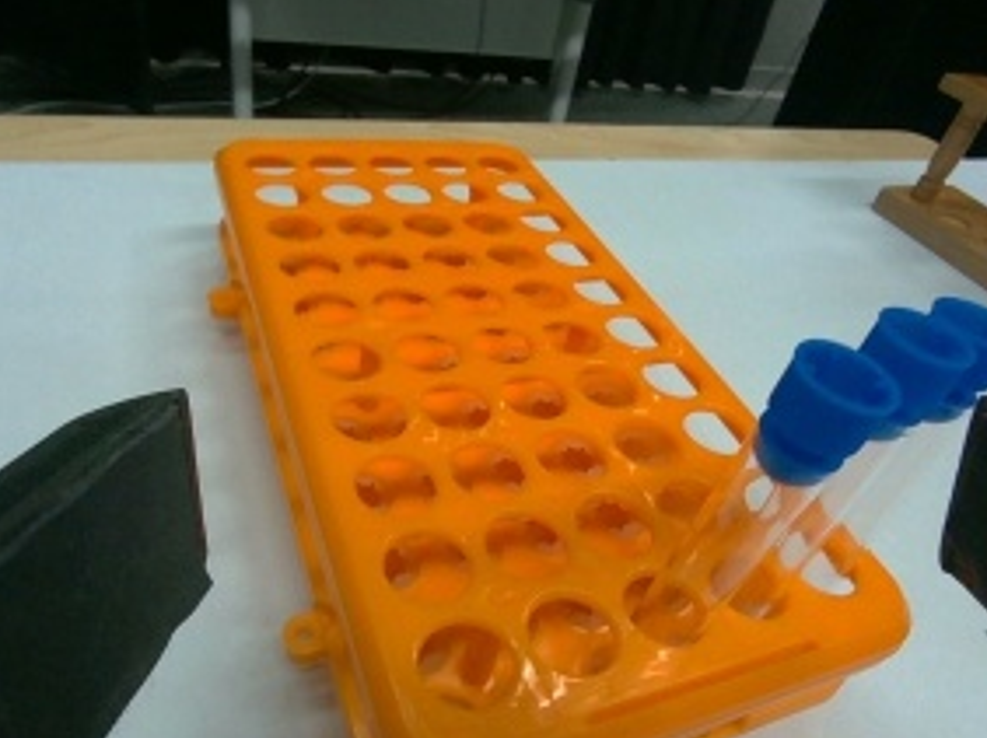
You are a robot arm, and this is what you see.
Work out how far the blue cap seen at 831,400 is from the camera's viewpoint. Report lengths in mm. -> Roughly 108 millimetres from the viewpoint.
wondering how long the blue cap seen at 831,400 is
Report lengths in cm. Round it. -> Around 2 centimetres, longest side.
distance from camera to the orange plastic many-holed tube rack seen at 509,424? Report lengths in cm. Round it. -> About 19 centimetres.
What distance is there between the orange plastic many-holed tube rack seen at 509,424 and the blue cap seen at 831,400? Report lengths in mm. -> approx 95 millimetres
